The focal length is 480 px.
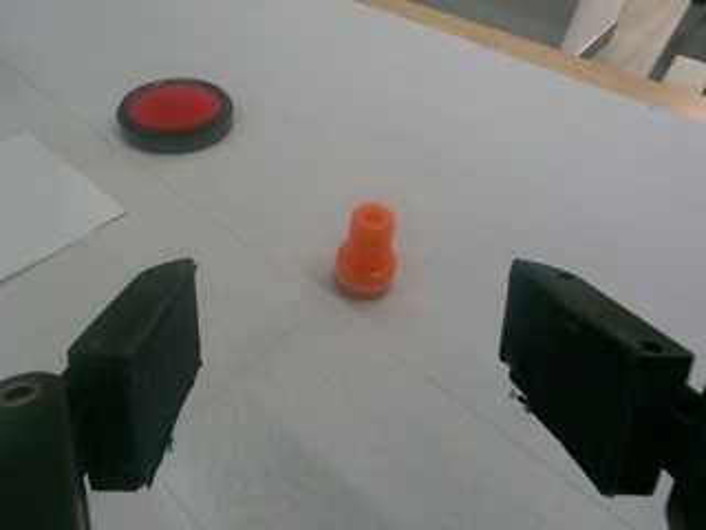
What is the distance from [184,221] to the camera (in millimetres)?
233

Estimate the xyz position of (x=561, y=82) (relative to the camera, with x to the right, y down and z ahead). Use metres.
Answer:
(0.158, -0.139, 0.380)

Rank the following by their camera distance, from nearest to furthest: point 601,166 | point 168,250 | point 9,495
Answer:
point 9,495, point 168,250, point 601,166

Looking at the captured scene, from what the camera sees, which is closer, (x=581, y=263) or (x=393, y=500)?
(x=393, y=500)

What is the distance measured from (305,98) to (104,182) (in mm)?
147

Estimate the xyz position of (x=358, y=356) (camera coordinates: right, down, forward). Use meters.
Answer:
(0.002, 0.036, 0.191)

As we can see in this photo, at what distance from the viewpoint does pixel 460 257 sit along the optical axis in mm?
236

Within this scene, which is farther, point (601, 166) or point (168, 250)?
point (601, 166)

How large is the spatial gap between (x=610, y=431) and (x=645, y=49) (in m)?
2.485

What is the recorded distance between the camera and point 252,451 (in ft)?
0.526

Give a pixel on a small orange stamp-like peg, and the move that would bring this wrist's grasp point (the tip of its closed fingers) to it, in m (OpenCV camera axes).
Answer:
[367,252], offset (0.007, -0.011, 0.083)

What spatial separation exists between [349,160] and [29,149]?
18.6cm

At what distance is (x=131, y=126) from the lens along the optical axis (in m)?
0.263

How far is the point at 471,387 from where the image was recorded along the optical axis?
188 mm

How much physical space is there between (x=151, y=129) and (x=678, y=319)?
11.03 inches

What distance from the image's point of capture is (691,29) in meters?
1.465

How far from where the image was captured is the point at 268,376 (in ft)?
0.592

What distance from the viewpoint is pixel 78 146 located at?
0.267 m
